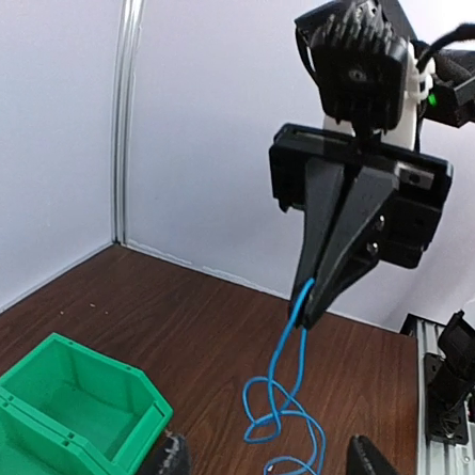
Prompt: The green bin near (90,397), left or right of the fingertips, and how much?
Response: 234mm to the left.

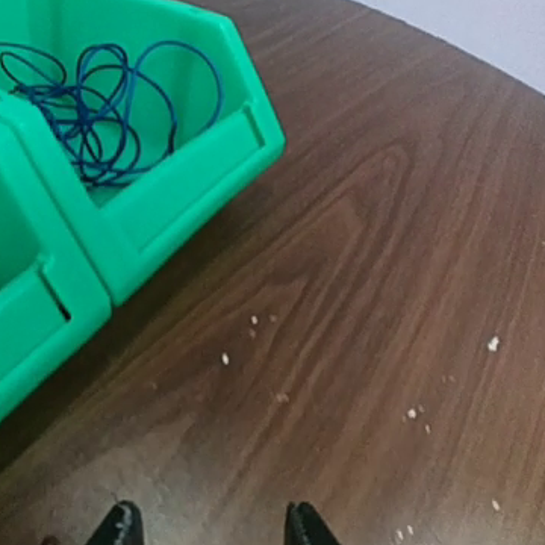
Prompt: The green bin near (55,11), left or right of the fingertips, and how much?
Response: 87mm to the left.

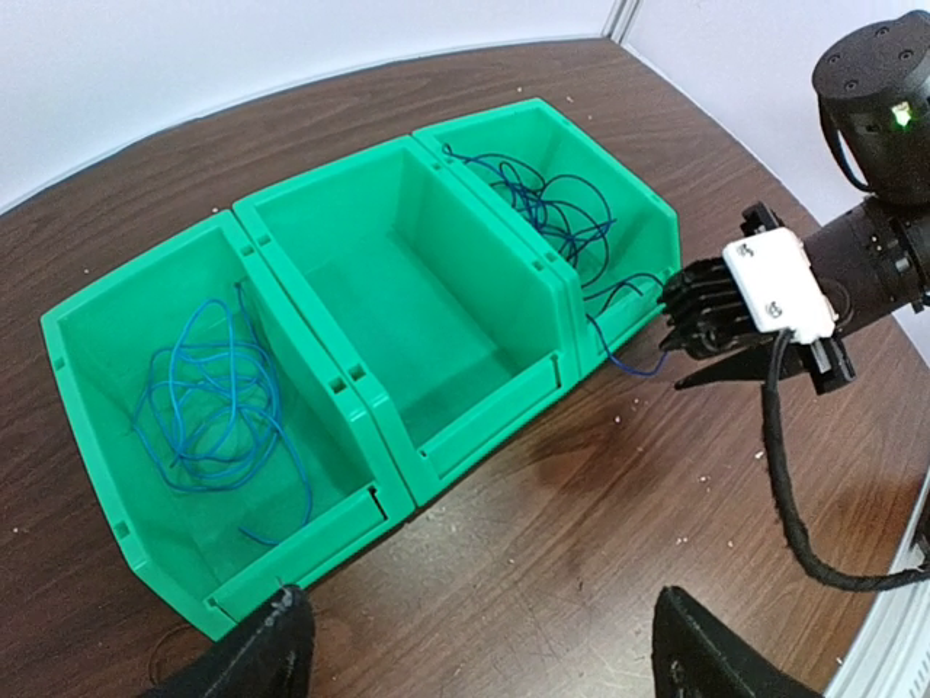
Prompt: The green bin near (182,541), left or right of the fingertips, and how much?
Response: 150mm to the left.

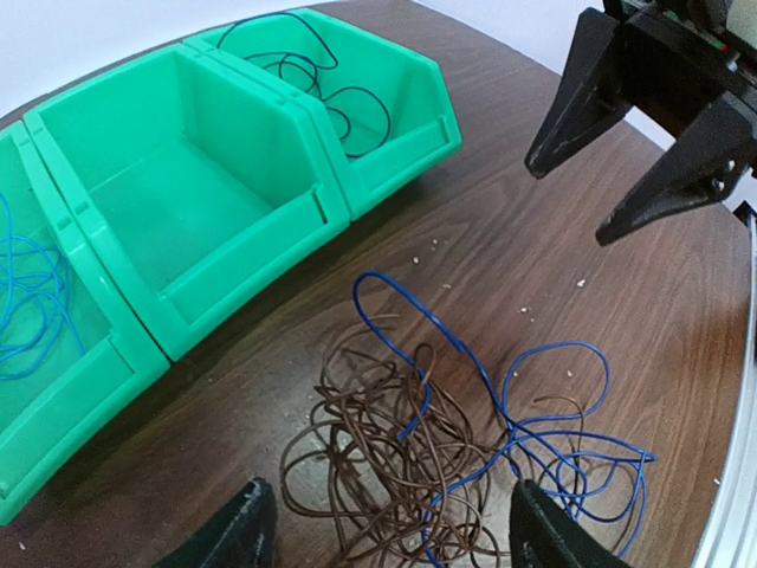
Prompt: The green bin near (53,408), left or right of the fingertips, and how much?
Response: 138mm to the left.

